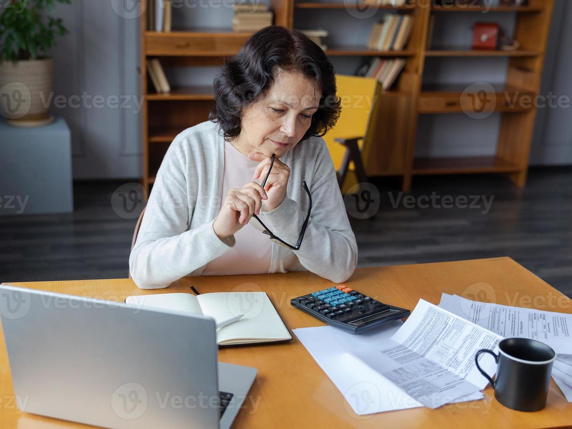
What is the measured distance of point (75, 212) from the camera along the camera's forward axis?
3.83 meters

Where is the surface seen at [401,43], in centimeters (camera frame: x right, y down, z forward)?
(77, -114, 429)

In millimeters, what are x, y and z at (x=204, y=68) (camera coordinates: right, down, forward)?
(-547, -978, 4316)

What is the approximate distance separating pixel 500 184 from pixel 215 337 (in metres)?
4.32

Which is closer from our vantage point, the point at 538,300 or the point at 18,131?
the point at 538,300

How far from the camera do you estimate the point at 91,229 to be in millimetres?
3590

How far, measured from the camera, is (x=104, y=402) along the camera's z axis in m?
0.94

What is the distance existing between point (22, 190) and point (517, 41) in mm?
3533

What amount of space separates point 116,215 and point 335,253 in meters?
2.57

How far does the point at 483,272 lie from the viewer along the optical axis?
5.22ft

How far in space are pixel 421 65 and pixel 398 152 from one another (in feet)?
1.98

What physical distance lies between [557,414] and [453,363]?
19cm

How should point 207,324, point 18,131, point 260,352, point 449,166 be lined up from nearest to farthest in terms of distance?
point 207,324 < point 260,352 < point 18,131 < point 449,166

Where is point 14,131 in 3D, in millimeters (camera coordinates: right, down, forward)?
(-1540, -471, 3626)

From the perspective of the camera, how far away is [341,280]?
153cm

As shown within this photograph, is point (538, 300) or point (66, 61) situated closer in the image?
point (538, 300)

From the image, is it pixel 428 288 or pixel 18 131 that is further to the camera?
pixel 18 131

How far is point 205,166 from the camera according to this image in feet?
5.22

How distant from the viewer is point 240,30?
3926 mm

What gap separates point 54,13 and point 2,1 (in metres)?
0.30

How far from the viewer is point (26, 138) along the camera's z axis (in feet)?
11.9

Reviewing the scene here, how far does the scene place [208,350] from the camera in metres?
0.85

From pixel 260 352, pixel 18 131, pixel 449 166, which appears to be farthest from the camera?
pixel 449 166
